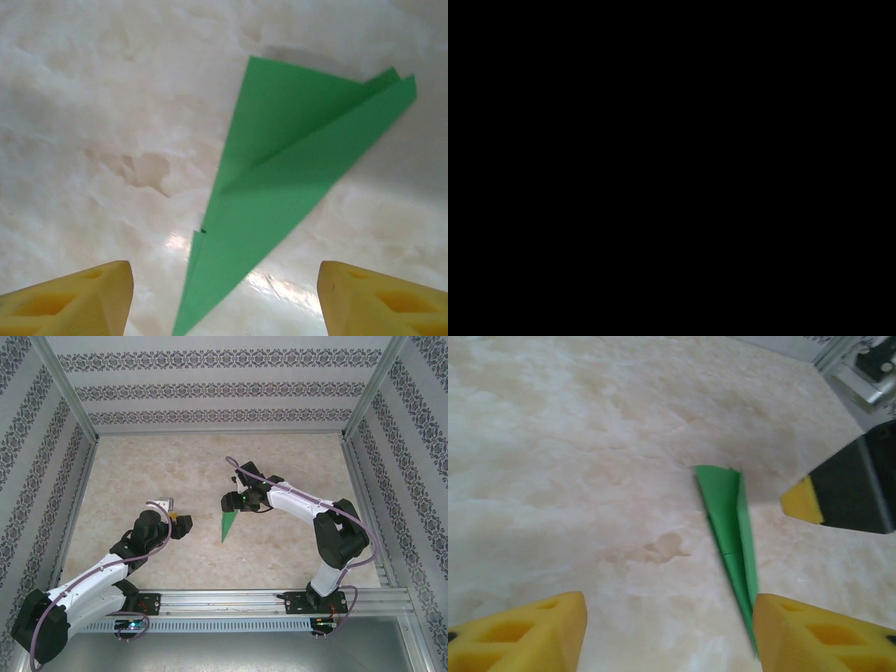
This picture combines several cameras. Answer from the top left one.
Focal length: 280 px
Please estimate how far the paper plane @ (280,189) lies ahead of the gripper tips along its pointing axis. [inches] 2.1
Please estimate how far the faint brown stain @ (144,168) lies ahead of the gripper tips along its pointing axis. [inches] 4.0
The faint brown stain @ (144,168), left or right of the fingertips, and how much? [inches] 2.2 left
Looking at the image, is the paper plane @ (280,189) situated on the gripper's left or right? right
